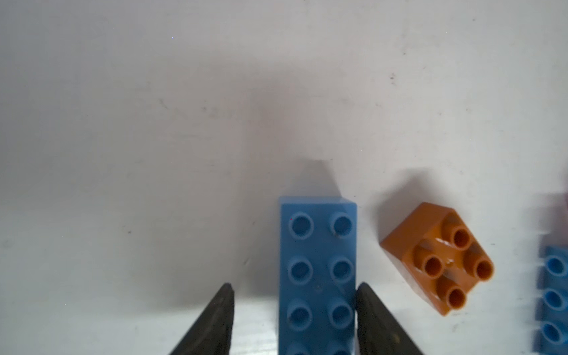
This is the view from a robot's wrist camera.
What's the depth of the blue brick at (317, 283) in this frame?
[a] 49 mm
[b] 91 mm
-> b
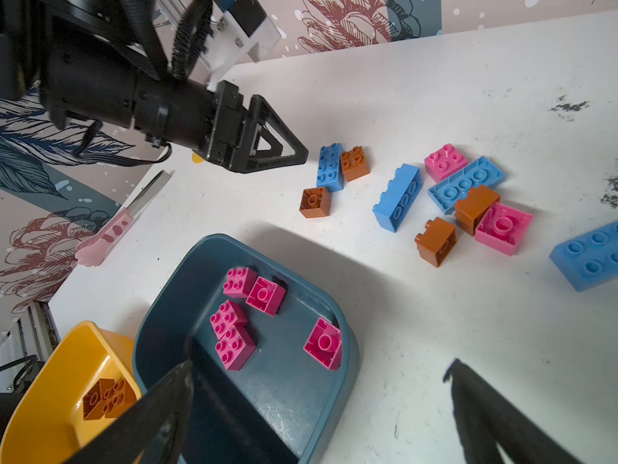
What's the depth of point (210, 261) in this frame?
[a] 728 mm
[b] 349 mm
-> b
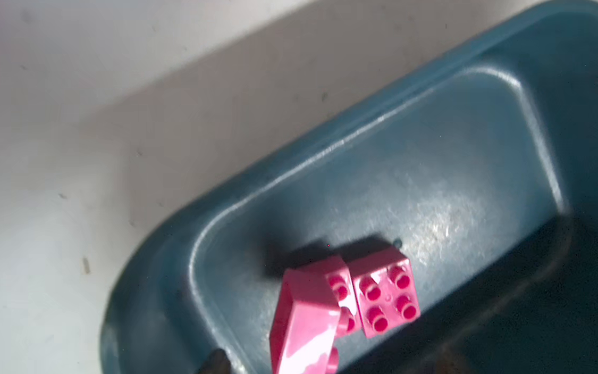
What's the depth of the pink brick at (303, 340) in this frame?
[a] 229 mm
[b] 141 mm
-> b
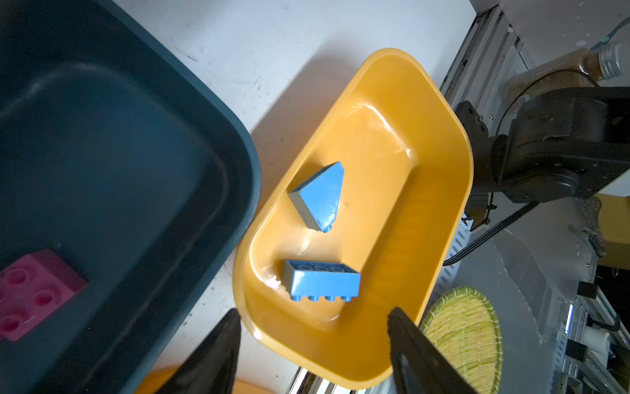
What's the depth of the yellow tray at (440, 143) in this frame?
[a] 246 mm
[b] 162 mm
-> a
